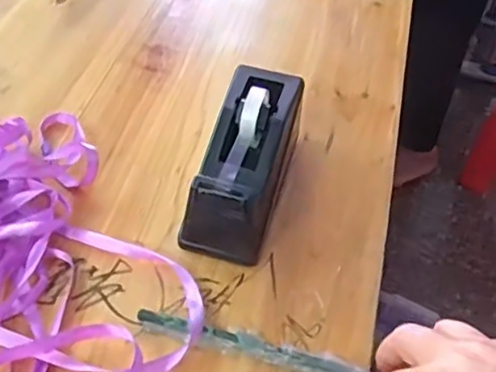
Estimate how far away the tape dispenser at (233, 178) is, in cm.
48.2
